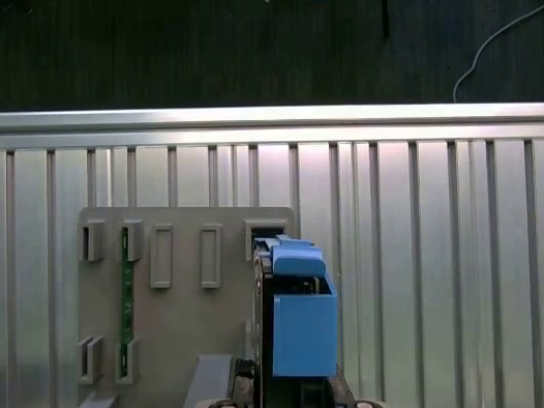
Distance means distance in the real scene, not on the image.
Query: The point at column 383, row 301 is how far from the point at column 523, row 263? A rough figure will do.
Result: 15 cm
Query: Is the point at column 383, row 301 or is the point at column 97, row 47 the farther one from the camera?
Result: the point at column 97, row 47
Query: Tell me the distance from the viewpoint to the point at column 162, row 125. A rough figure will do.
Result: 40 cm
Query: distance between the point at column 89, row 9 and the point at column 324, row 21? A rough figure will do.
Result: 71 cm
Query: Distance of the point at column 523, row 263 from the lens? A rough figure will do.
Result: 41 cm
